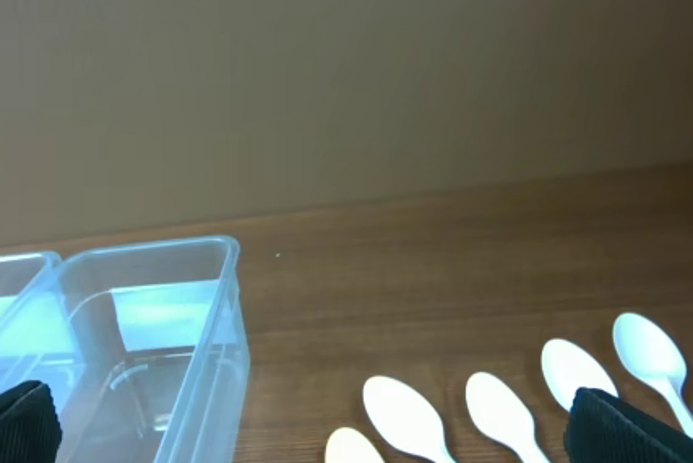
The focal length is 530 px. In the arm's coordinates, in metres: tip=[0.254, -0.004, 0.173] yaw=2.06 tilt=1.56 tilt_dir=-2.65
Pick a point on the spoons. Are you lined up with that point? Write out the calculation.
Spoons: at (503, 416)
Where the gripper would land, going straight down: below the picture
Error right in the picture ≈ 0.095 m
Error up in the picture ≈ 0.176 m
Picture right, in the arm's axes = (cos(yaw), sin(yaw)) = (cos(2.06), sin(2.06)) = (-0.470, 0.883)
Picture up, in the arm's axes = (-sin(yaw), cos(yaw)) = (-0.883, -0.470)
Move = error right × picture right + error up × picture up = 0.095 × (-0.470, 0.883) + 0.176 × (-0.883, -0.470) = (-0.200, 0.001) m
Target = tip + move = (0.254, -0.004) + (-0.200, 0.001) = (0.054, -0.003) m
Distance to move = √((-0.200)² + 0.001²) = 0.200 m
Lined up (within 0.02 m)? 0.200 ≥ 0.02, so no
